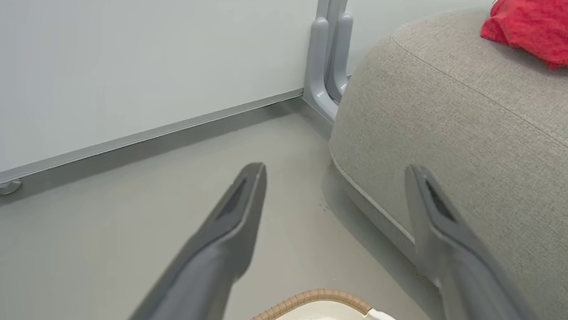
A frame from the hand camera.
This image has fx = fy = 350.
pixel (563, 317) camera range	31 centimeters
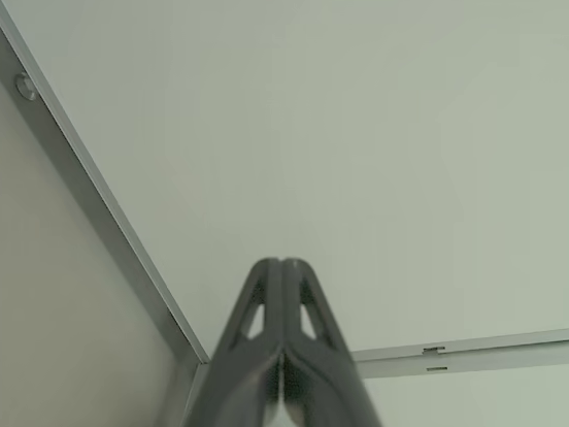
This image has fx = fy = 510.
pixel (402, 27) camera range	55 centimeters
